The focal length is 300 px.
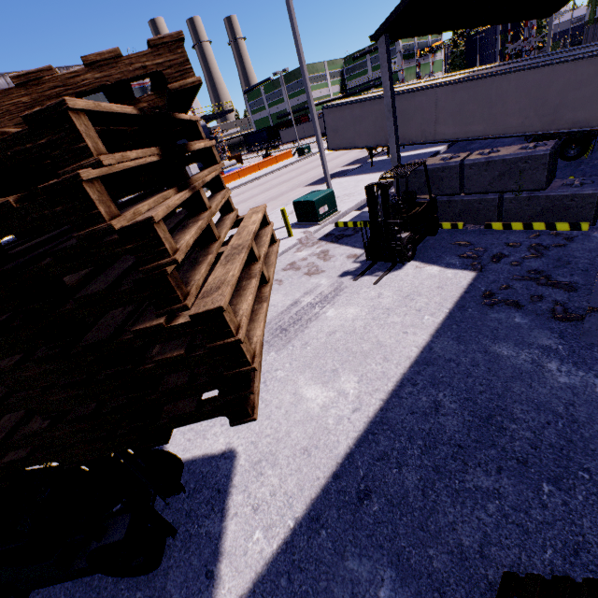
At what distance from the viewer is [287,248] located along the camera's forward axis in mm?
11453

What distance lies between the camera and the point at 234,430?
503 centimetres

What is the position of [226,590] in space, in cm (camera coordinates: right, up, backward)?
(-79, -316, -325)

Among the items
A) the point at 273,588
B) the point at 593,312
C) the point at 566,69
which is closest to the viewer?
the point at 273,588

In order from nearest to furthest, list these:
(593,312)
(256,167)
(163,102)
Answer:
(163,102), (593,312), (256,167)

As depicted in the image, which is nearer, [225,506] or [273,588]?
[273,588]

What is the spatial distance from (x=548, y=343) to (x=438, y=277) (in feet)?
9.08

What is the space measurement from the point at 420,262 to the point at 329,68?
9097 centimetres

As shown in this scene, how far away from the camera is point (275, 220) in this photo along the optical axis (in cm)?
1547

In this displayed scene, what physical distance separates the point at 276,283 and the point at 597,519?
7.87 meters

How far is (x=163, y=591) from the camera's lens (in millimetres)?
3395

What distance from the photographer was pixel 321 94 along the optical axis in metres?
77.2

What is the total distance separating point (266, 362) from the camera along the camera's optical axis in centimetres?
630

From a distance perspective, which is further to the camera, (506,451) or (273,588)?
(506,451)

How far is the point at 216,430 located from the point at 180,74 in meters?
5.03

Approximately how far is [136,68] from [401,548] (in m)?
4.50

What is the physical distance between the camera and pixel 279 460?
435 cm

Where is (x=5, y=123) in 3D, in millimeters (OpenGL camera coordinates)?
(-1302, 776, -1325)

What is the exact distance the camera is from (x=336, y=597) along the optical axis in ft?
9.71

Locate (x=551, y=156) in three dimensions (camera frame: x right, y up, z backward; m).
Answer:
(6.04, 3.40, -7.14)

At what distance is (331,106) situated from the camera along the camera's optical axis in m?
19.8

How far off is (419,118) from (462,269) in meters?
13.7

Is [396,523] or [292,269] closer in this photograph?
[396,523]
